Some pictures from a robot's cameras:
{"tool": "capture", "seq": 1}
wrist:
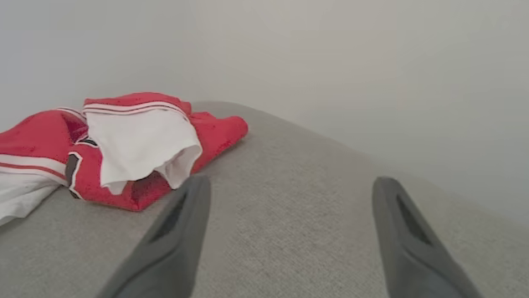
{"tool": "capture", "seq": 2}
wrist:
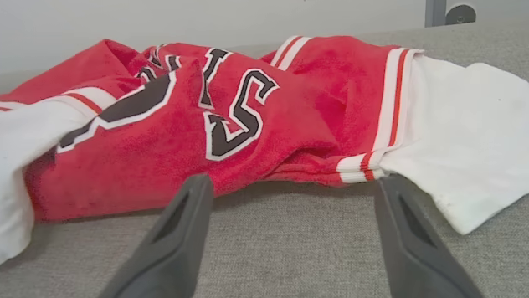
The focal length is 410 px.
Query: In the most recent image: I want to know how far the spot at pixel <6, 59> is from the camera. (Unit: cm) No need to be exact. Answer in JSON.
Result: {"estimate_cm": 70}
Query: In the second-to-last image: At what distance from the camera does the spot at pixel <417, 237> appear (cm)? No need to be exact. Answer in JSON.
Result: {"estimate_cm": 9}
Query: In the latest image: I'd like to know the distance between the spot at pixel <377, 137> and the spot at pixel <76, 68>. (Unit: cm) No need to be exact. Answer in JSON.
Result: {"estimate_cm": 19}
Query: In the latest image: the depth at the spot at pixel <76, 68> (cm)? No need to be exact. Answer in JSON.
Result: {"estimate_cm": 26}
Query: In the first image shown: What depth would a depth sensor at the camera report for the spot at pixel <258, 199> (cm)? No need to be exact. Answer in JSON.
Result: {"estimate_cm": 37}
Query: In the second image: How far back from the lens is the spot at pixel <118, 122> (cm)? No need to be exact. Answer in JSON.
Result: {"estimate_cm": 19}
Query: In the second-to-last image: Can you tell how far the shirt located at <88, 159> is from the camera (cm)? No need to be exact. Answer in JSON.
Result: {"estimate_cm": 38}
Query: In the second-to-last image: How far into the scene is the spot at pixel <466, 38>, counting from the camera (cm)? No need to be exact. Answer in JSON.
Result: {"estimate_cm": 46}
